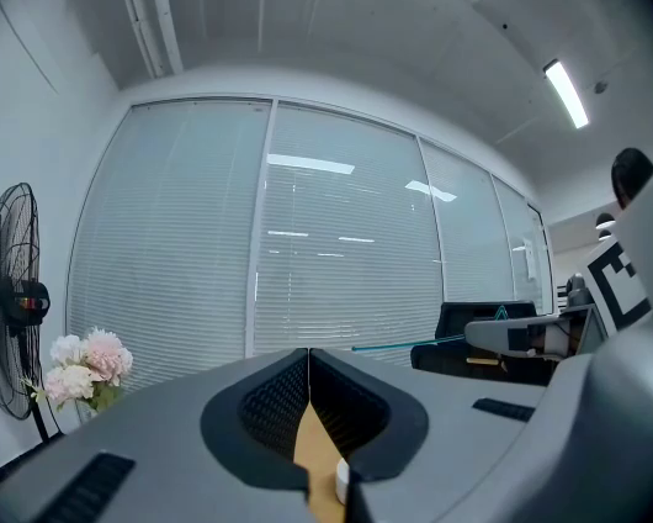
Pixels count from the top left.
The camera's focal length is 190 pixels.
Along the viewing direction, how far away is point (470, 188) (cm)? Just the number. 139.8
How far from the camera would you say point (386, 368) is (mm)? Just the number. 81
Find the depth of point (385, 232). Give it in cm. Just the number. 103.1
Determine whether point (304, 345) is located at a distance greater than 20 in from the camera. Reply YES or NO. YES
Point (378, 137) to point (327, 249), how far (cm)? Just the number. 94.4
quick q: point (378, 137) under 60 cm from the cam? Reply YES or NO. NO
